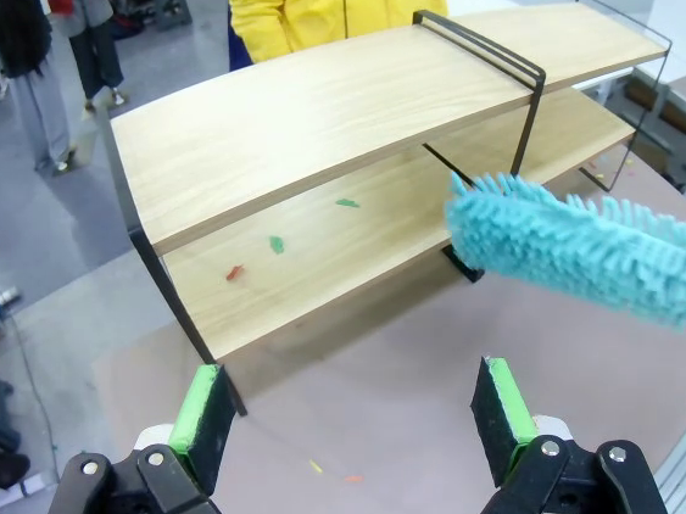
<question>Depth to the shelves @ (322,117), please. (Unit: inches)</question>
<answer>about 14.9 in</answer>
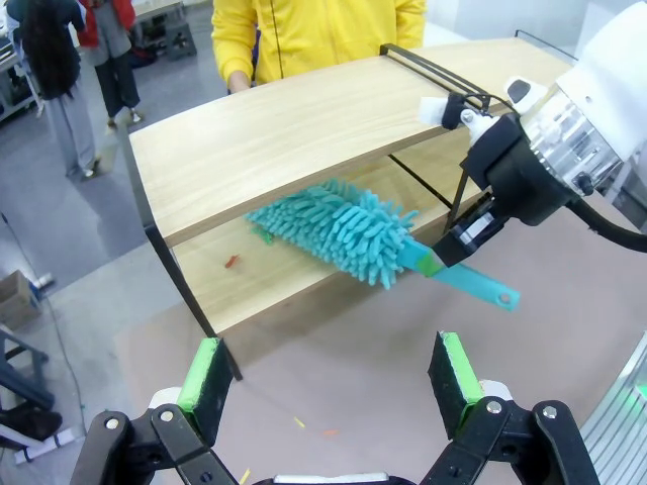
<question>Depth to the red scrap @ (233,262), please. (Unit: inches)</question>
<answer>about 19.7 in</answer>
